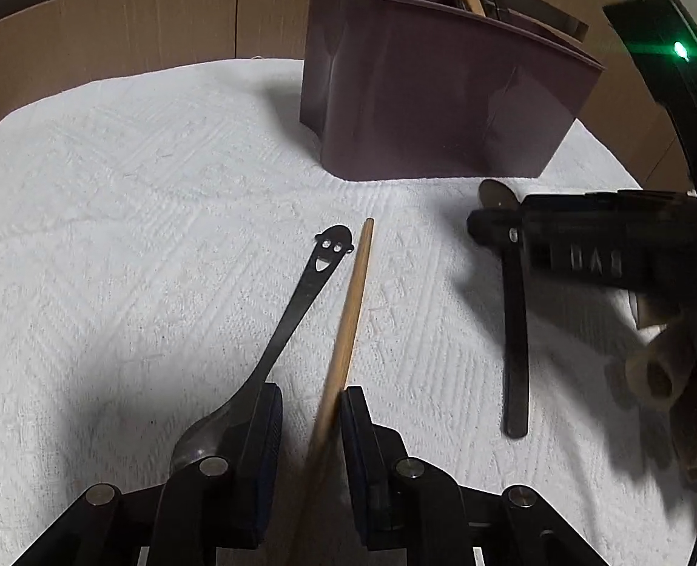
(1) Tell me which of the long wooden stick at (348,313) and the surface at (360,190) is more distant from the lens.
Solution: the surface at (360,190)
(2) The surface at (393,122) is how far from the camera? Roughly is fine.
Solution: 17 centimetres
(3) How far away from the viewer does the surface at (171,174) sit? Roughly is fine.
Solution: 18 centimetres
(4) Between the long wooden stick at (348,313) and the white textured cloth at (113,228), how far is it? Roughly is fine.
Solution: 12 centimetres
(5) camera to the white textured cloth at (113,228) distance pls
Roughly is fine.
Solution: 15 centimetres
(6) Give me the range from the camera to the surface at (187,40). Roughly is fine.
Solution: 24 centimetres
